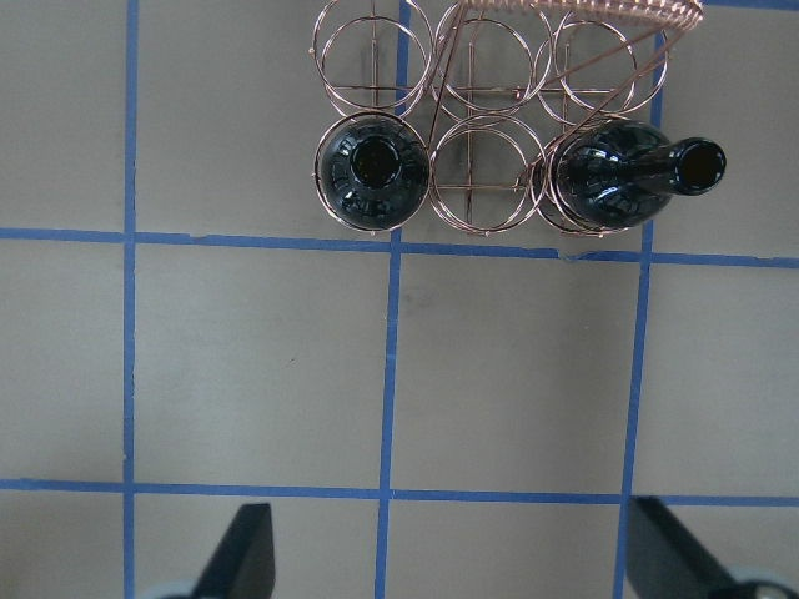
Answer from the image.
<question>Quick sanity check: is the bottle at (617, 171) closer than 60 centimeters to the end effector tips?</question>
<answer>yes</answer>
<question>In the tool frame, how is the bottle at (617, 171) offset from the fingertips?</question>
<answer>12.0 centimeters right, 11.9 centimeters up, 20.6 centimeters forward</answer>
